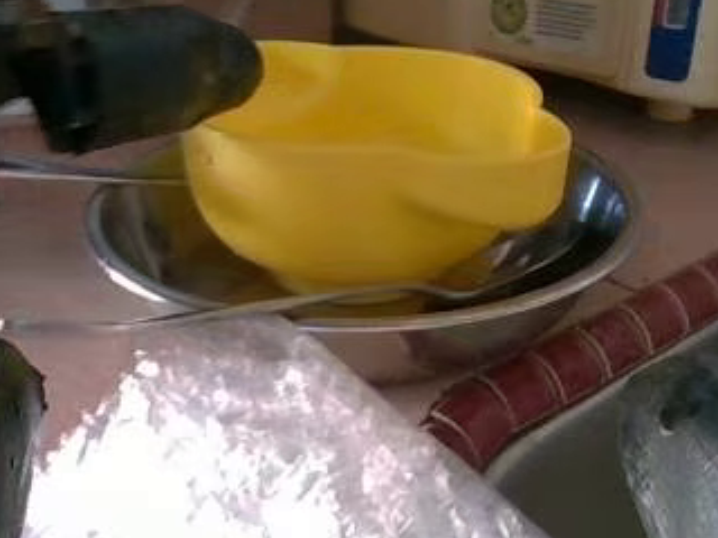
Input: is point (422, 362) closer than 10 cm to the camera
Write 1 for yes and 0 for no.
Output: 0
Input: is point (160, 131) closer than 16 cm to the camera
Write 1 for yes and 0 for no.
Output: 0
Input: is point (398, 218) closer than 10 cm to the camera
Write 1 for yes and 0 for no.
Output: 0
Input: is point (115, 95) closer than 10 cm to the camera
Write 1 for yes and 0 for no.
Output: 0
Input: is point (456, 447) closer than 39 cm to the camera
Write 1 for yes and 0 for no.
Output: 1
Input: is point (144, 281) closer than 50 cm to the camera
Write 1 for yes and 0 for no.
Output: 1
